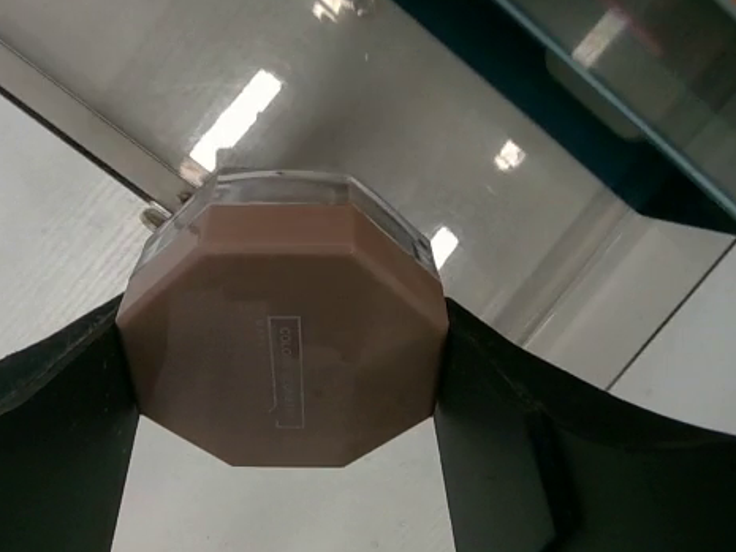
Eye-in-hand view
For a two-finger grasp, how wide is the brownish-pink octagonal compact at (280, 340)? Reply in plain English. -> I'd put it at 63 millimetres.
Along the viewing direction, how far away is the brownish-pink octagonal compact at (280, 340)? Reply in plain English. -> Its depth is about 117 millimetres.
